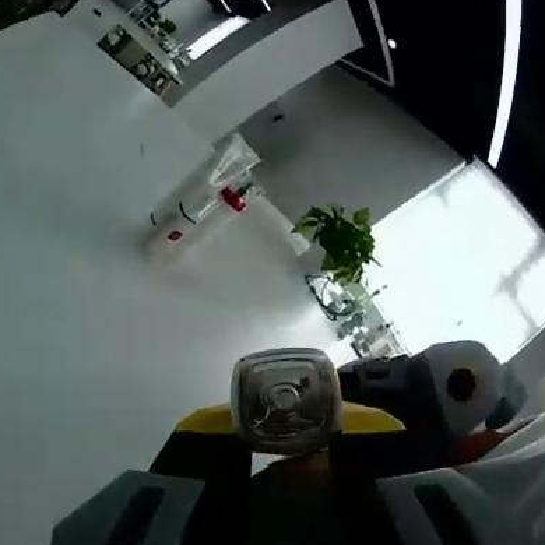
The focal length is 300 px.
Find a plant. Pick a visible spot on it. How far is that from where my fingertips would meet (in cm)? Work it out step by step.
Where the fingertips would meet: pixel (280, 381), depth: about 12.4 cm
Plant: pixel (345, 239), depth: about 125.6 cm
Forward = object depth - fingertip depth = 125.6 - 12.4 = 113.2 cm
Right of the fingertips: about 26.1 cm
Down from the fingertips: about -17.1 cm
Distance = sqrt(forward^2 + right^2 + down^2) = sqrt(113.2^2 + 26.1^2 + (-17.1)^2) = 117.4 cm
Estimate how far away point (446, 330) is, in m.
2.372
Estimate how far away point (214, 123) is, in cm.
272.4
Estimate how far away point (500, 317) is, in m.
2.209
